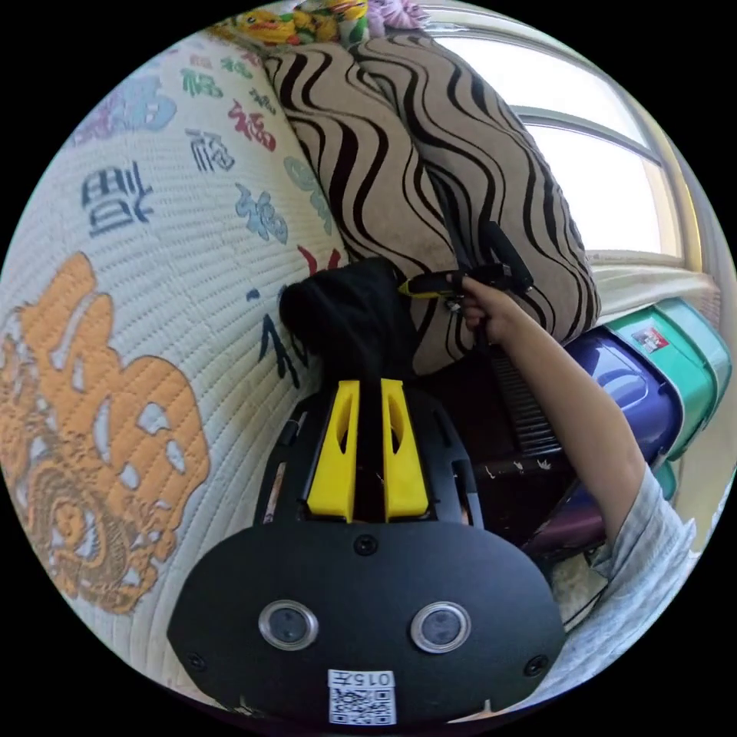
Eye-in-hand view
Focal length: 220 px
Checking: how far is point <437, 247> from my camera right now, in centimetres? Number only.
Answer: 39.7
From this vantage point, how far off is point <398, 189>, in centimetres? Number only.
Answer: 33.3
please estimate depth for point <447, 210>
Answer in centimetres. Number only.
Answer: 38.0
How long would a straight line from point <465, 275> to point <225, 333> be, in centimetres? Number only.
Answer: 32.6
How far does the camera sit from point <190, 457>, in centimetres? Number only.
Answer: 10.4
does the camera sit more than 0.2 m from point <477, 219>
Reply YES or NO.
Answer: YES.
